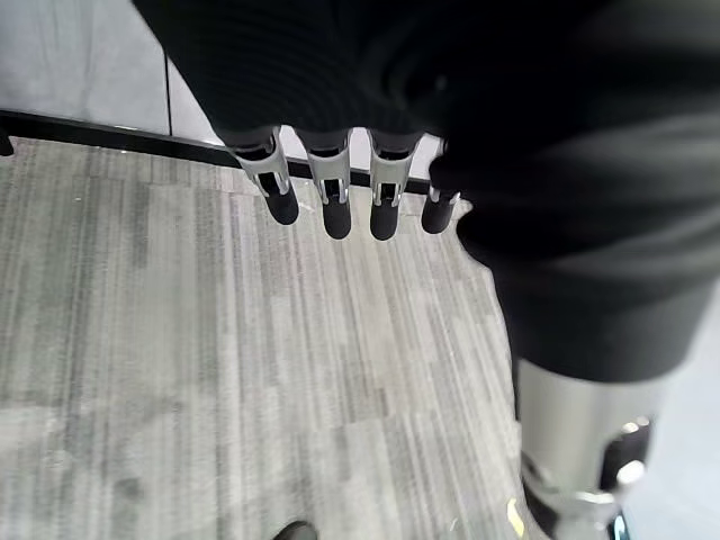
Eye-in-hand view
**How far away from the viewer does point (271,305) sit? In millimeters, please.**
It's about 691 mm away.

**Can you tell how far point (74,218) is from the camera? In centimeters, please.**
62.6 cm, roughly.

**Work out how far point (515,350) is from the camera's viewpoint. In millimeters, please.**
Somewhere near 76 mm.

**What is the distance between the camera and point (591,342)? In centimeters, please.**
Somewhere near 6.0 cm.

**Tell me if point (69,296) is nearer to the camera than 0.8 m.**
yes

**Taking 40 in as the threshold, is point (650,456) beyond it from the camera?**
no

